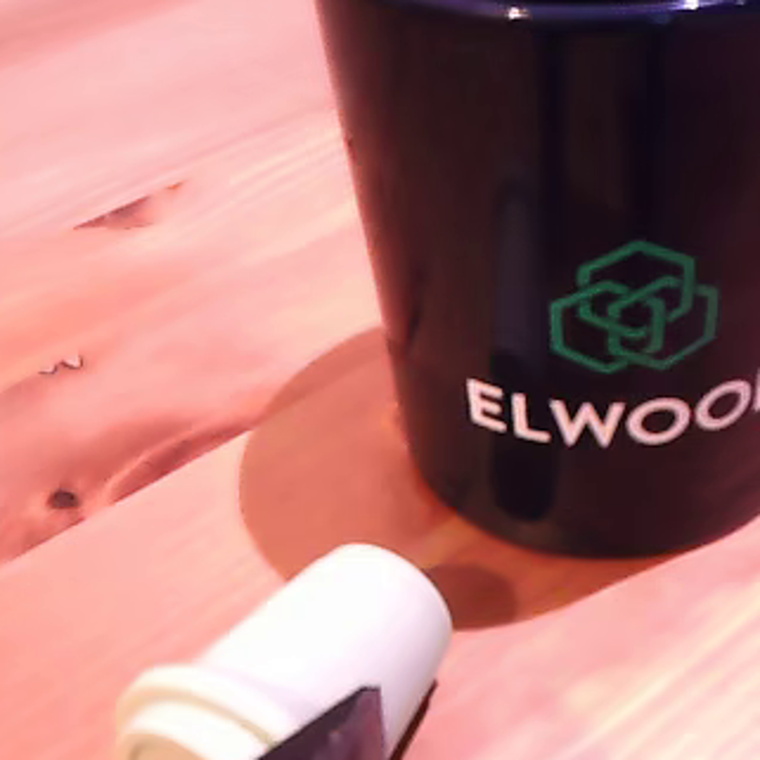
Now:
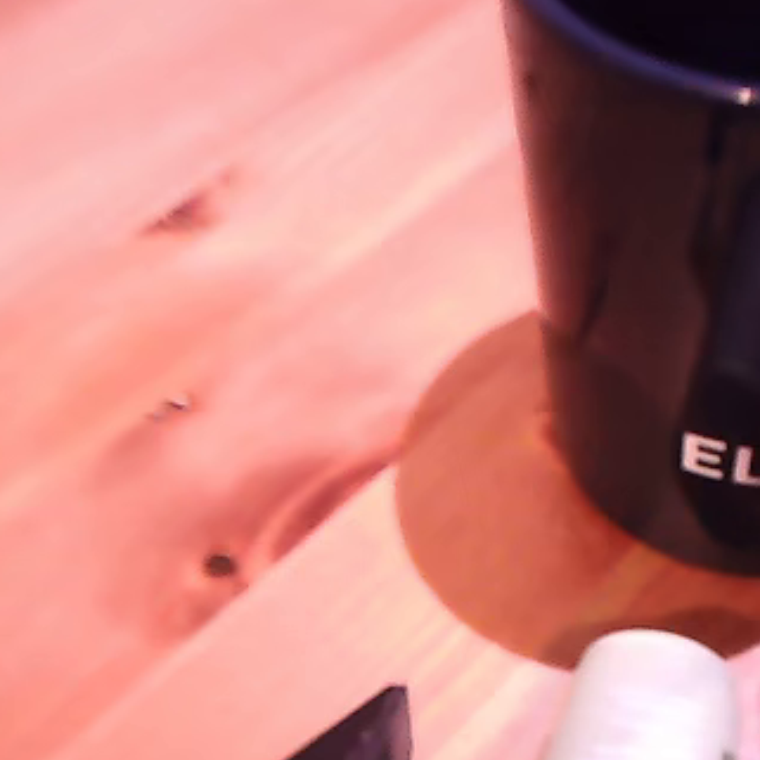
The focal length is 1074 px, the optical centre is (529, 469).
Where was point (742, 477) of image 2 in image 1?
[522, 430]
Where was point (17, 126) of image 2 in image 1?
[4, 135]
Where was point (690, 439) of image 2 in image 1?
[472, 385]
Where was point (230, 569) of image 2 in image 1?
[72, 504]
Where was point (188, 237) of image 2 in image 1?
[123, 232]
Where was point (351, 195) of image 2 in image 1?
[279, 211]
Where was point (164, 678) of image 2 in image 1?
out of view
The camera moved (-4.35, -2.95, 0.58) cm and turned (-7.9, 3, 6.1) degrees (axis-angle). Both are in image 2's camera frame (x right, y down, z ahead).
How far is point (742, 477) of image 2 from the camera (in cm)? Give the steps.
Match in image 1: (522, 430)
Lens distortion: small
Corrected for the turn = (522, 430) rotated by (7.9, -3, -6.1) degrees = (453, 284)
Shift in x = 453 − 742 = -289 px
Pixels from centre = 453 − 529 = -76 px
Depth = (focal length × move right − pixels from centre × move ahead) / shift = (1074 × (-4.35) − (-76) × 0.58) / (-289) = (-4671.9 − (-44.08)) / (-289) = -4627.82 / (-289) = 16.0 cm
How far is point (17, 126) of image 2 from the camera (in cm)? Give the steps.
Match in image 1: (4, 135)
Lens distortion: small
Corrected for the turn = (4, 135) rotated by (7.9, -3, -6.1) degrees = (-141, 19)
Shift in x = -141 − 17 = -158 px
Pixels from centre = -141 − 529 = -670 px
Depth = (focal length × move right − pixels from centre × move ahead) / shift = (1074 × (-4.35) − (-670) × 0.58) / (-158) = (-4671.9 − (-388.6)) / (-158) = -4283.3 / (-158) = 27.1 cm
